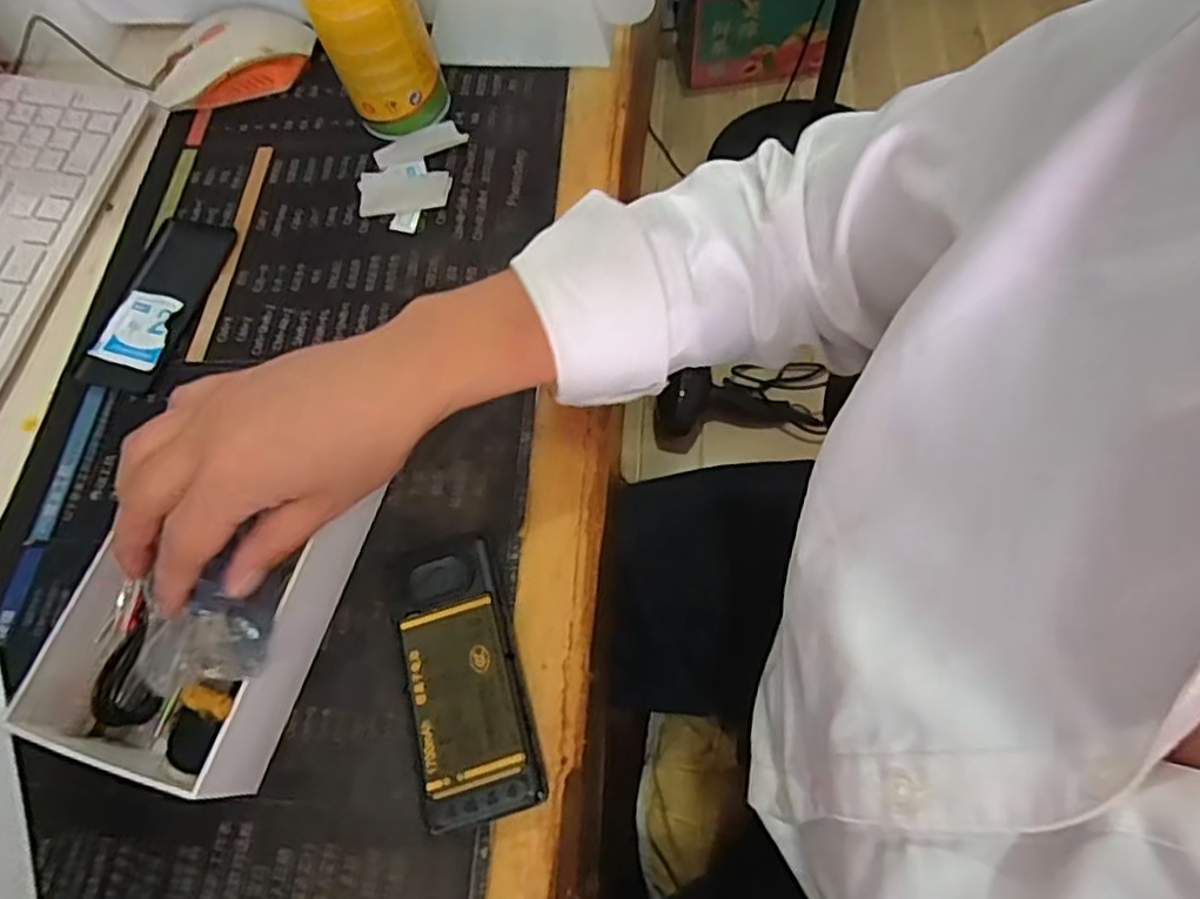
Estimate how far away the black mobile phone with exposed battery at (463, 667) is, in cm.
34.9
